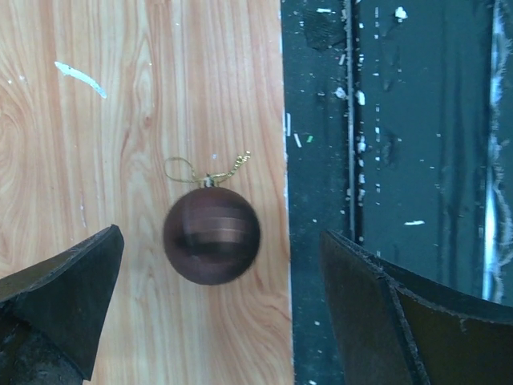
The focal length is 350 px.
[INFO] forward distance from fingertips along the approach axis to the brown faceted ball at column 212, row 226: 10mm
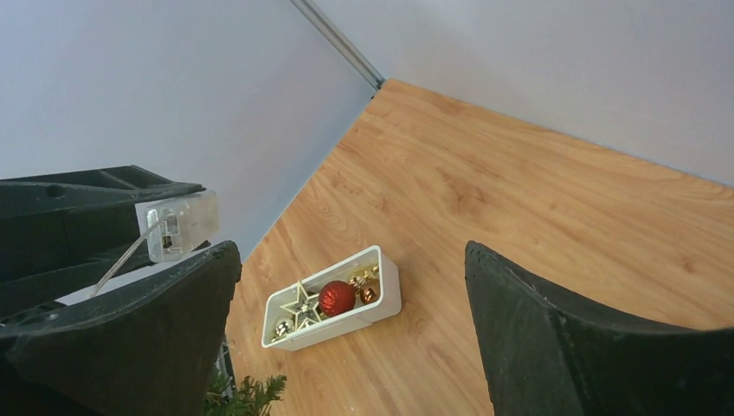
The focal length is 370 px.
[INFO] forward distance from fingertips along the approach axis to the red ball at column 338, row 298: 167mm
